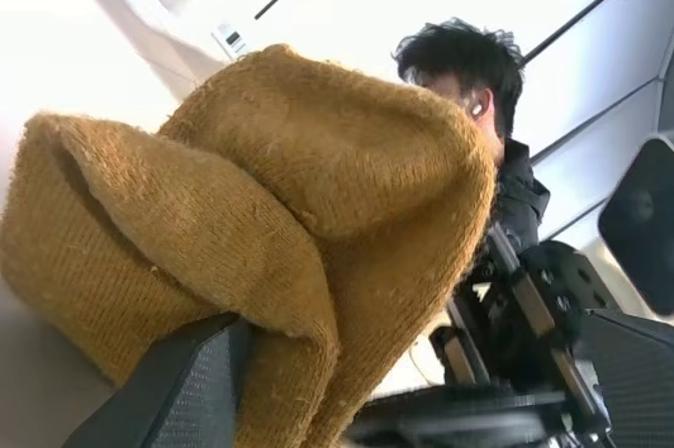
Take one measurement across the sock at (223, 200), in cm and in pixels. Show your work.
Real size ≈ 6.5 cm
Edge pixels: (110, 120), (416, 336)
Size in the image = √((416 − 110)² + (336 − 120)²) = 375 px
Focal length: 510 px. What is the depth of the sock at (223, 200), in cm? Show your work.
Depth = focal length × real size ÷ size in the image = 510 × 6.5 ÷ 375 = 8.8 cm
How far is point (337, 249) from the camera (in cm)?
10.1
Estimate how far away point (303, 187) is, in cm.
9.5
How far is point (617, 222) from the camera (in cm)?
15.2
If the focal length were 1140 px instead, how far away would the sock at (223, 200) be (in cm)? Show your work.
Depth = focal length × real size ÷ size in the image = 1140 × 6.5 ÷ 375 = 19.8 cm
